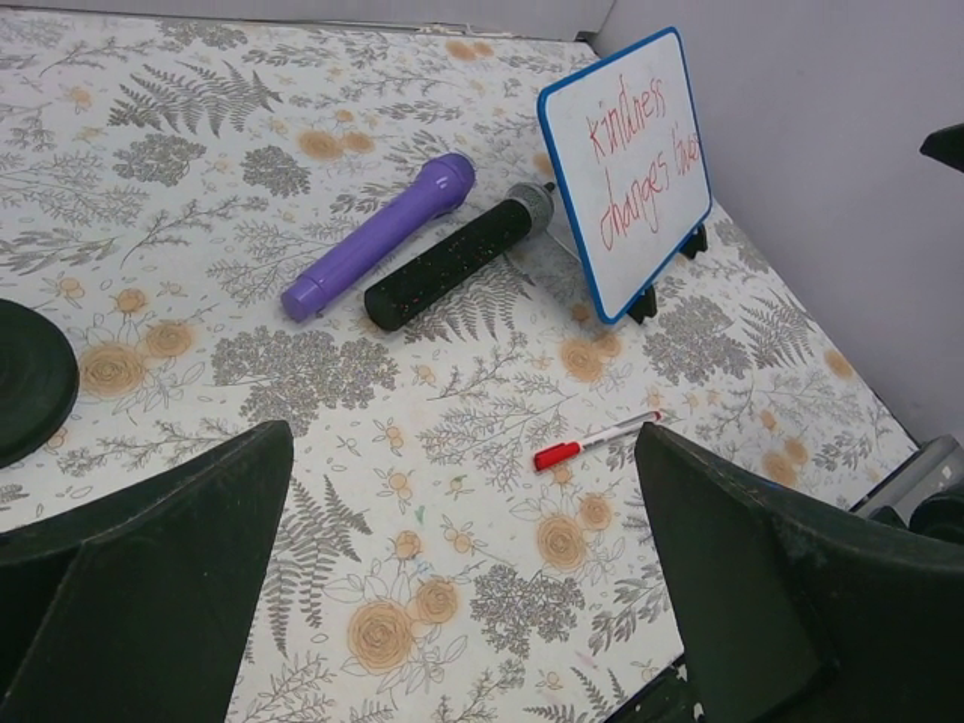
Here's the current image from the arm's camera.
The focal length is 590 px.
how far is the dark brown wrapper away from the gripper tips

I don't see any dark brown wrapper in this image.

What's the range from the camera to the red cap?

46.0 centimetres.

In the direction the gripper is pointing, how far off is the black glittery cylinder?

30.1 centimetres.

